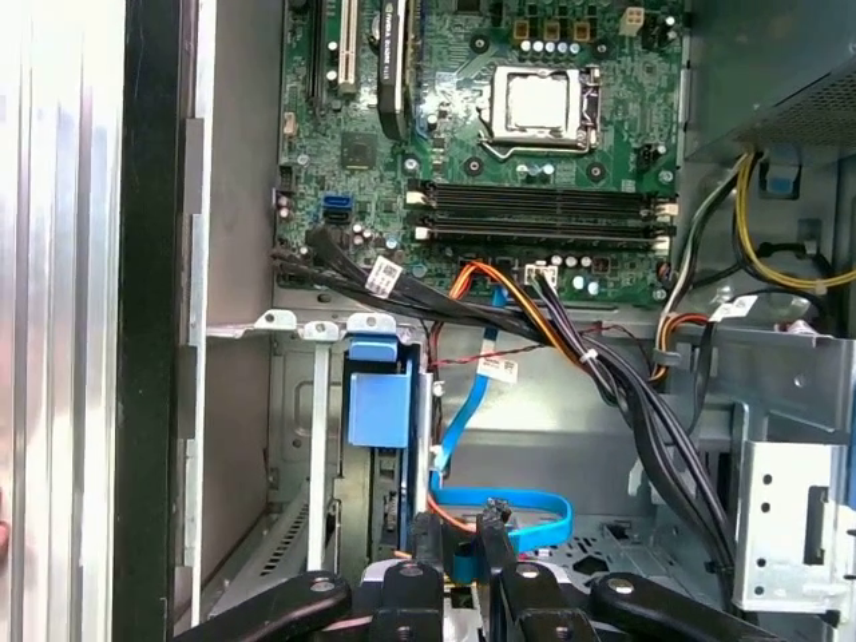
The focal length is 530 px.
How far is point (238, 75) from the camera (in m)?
0.26
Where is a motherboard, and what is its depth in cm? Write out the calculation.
Location: (500, 133)
Edge pixels: (279, 137), (676, 154)
Size in pixels = √((676 - 279)² + (154 - 137)²) = 397 px
Physical size ≈ 24.3 cm
Depth = focal length × physical size / size in pixels = 530 × 24.3 / 397 = 32.4 cm
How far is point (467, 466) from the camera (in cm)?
34.9
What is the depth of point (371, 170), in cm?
32.3
